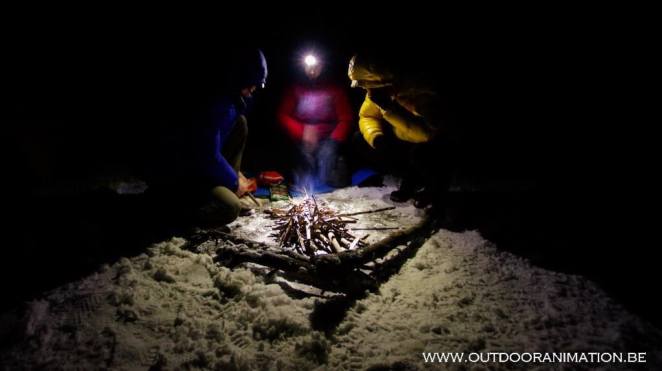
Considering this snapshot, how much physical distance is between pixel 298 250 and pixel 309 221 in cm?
51

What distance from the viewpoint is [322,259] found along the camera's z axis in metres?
2.38

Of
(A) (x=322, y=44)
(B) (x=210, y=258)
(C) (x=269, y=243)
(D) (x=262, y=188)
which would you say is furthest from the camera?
(A) (x=322, y=44)

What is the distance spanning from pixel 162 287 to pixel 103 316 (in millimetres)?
437

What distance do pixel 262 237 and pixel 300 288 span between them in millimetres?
1195

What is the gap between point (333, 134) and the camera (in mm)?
6020

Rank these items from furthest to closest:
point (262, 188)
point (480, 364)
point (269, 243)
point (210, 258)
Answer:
point (262, 188)
point (269, 243)
point (210, 258)
point (480, 364)

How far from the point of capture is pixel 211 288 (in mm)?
2523

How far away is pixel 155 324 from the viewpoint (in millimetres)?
2109

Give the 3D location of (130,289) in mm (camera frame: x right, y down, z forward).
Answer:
(-1679, 868, 2406)

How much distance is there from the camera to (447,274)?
2830 mm

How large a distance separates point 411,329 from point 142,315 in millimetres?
2028

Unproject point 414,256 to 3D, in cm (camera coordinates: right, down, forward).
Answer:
(91, 78, 316)

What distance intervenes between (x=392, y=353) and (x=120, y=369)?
171cm

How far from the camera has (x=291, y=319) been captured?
213cm

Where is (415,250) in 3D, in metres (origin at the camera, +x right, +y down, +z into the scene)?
(0.95, 0.73, 3.23)

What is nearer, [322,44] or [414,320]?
[414,320]

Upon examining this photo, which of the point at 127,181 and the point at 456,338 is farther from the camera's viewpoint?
the point at 127,181

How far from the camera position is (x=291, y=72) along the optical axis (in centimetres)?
651

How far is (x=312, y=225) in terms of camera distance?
356cm

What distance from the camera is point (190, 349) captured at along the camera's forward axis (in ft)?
6.29

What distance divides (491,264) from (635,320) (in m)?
1.05

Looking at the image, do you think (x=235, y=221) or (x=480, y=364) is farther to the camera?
(x=235, y=221)
